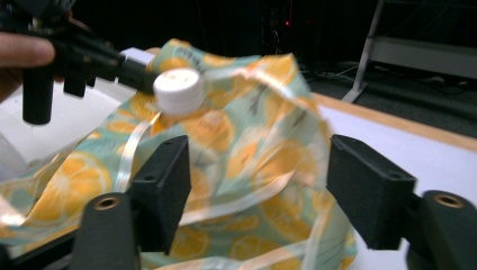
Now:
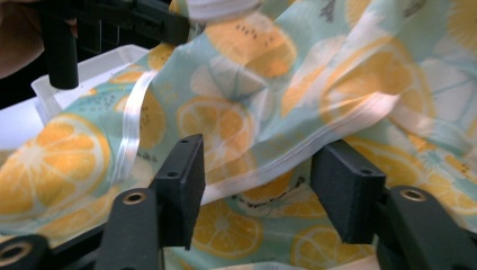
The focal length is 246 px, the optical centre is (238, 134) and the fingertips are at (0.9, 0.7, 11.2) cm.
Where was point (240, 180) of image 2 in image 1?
[197, 214]
